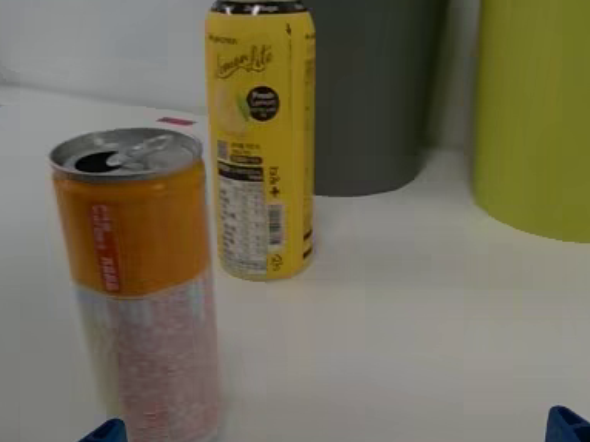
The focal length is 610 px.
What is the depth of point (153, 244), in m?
0.206
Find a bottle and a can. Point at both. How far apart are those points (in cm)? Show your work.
Bottle: pixel (261, 117), depth ≈ 33.9 cm
Can: pixel (137, 285), depth ≈ 21.1 cm
Offset across the image ≈ 9.2 cm
Depth offset = 33.9 − 21.1 = 12.8 cm
Distance = √(offset across the image² + depth offset²) = √(9.2² + 12.8²) = 15.8 cm
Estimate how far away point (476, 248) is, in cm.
44.4
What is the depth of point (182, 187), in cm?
20.4
